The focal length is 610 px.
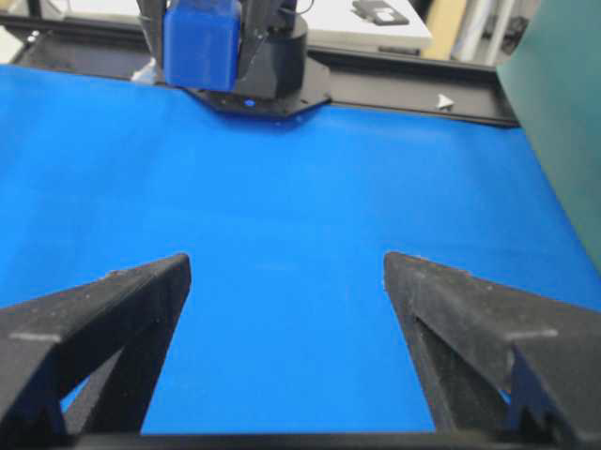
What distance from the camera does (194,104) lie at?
0.733 metres

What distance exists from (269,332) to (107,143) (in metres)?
0.297

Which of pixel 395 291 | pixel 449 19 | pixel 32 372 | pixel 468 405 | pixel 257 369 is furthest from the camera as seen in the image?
pixel 449 19

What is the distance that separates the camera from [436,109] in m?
0.811

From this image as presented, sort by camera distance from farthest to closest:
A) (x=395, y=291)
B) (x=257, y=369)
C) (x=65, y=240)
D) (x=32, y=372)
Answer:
(x=65, y=240) > (x=257, y=369) > (x=395, y=291) > (x=32, y=372)

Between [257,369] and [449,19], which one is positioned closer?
[257,369]

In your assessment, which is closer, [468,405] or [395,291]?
[468,405]

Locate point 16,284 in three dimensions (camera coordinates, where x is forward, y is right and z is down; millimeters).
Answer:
(487, -225, 42)

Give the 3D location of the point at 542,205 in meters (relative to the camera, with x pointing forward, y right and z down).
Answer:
(0.686, 0.276, -0.030)

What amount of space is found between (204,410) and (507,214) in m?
0.403

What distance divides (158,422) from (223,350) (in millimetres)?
78

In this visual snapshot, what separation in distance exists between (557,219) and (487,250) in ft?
0.372

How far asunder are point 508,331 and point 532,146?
29.83 inches

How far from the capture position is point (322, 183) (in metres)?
0.659

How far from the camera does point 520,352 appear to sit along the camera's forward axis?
0.084m

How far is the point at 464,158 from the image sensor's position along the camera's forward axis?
730mm

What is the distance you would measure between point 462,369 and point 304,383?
0.354 metres

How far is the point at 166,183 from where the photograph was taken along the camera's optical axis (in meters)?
0.621

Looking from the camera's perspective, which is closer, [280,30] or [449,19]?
[280,30]

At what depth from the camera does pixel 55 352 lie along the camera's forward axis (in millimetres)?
85

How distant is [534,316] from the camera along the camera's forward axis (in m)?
0.097

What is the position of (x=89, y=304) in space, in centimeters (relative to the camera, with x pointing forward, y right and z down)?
(10.5, -3.6, 1.2)

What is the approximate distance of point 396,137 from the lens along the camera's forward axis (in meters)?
0.740
